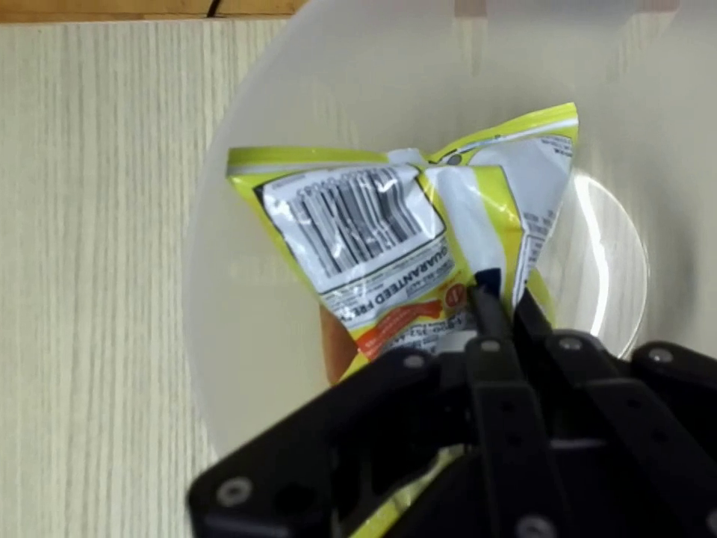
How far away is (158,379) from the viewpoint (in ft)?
0.784

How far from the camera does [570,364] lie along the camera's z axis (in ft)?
0.388

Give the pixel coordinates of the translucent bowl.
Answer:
(253, 314)

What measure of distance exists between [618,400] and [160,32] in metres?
0.228

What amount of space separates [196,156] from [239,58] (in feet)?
0.147

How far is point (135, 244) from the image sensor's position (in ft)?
0.787

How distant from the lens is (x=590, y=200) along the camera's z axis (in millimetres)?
218

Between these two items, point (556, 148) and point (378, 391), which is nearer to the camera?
point (378, 391)

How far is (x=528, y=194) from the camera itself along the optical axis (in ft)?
0.491

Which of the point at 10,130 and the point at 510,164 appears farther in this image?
the point at 10,130

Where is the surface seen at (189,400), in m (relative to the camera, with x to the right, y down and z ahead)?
(-0.071, 0.056, 0.237)

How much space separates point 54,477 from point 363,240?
18.6 cm

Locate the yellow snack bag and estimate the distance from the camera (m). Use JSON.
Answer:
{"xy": [365, 217], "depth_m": 0.152}

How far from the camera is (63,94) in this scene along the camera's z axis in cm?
24.3

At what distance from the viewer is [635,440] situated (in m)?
0.086

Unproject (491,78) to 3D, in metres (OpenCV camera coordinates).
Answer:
(0.050, -0.072, 0.203)

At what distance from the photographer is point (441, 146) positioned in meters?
0.219

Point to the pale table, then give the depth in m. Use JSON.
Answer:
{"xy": [66, 261], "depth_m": 0.243}

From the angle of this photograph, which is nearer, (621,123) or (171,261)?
(621,123)

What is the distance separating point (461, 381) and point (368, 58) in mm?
121
